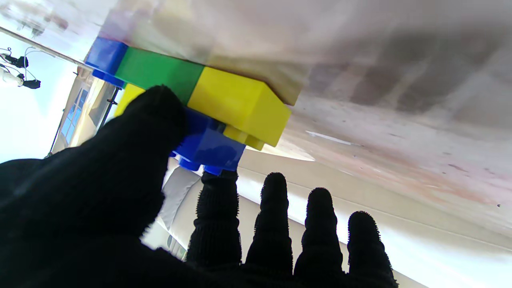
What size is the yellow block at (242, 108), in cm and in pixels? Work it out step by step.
Real size ≈ 4.1 cm
Endpoints: (195, 87), (284, 127)
Size in pixels = √((284 - 195)² + (127 - 87)²) = 98 px
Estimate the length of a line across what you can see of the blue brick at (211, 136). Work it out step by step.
Real size ≈ 1.9 cm
Endpoints: (200, 165), (217, 121)
Size in pixels = √((217 - 200)² + (165 - 121)²) = 47 px
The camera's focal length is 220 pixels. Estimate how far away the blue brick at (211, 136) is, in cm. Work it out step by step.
Depth = focal length × real size / size in pixels = 220 × 1.9 / 47 = 8.9 cm
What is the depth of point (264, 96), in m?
0.079
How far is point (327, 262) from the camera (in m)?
0.119
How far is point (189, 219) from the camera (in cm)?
66.3
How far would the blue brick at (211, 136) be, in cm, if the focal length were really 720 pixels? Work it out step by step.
Depth = focal length × real size / size in pixels = 720 × 1.9 / 47 = 29.1 cm
